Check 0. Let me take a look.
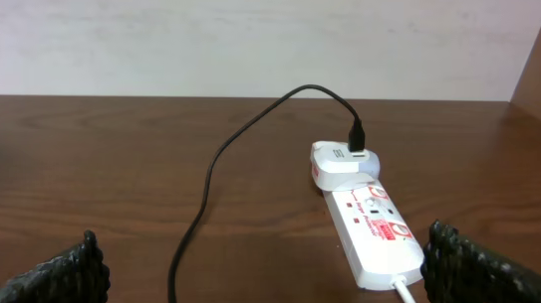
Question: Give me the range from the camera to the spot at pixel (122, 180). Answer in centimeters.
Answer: 38.4 cm

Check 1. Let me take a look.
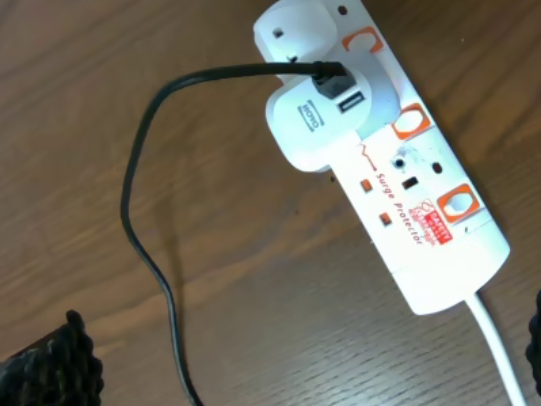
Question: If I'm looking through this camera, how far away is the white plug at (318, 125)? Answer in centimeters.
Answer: 22.6 cm

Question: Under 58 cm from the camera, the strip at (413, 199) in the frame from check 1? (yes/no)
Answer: yes

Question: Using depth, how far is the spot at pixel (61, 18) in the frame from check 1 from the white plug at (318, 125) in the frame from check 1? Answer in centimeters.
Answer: 24.2 cm

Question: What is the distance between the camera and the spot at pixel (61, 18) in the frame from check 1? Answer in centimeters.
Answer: 34.3 cm

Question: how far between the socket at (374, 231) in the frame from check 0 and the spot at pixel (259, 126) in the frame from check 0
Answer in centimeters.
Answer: 27.0 cm

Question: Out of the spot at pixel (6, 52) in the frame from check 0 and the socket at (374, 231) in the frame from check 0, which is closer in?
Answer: the socket at (374, 231) in the frame from check 0

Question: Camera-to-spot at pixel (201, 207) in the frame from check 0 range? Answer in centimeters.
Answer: 34.9 cm

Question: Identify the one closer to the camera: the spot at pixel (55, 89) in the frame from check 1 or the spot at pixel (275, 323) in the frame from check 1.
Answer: the spot at pixel (275, 323) in the frame from check 1

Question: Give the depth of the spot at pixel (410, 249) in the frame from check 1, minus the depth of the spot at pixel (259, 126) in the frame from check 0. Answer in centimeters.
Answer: -27.4 cm

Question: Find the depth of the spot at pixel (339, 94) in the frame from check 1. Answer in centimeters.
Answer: 22.1 cm

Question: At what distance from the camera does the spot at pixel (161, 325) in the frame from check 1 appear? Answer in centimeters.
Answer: 32.2 cm

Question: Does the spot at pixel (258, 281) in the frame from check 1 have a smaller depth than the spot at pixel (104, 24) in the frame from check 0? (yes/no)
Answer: yes

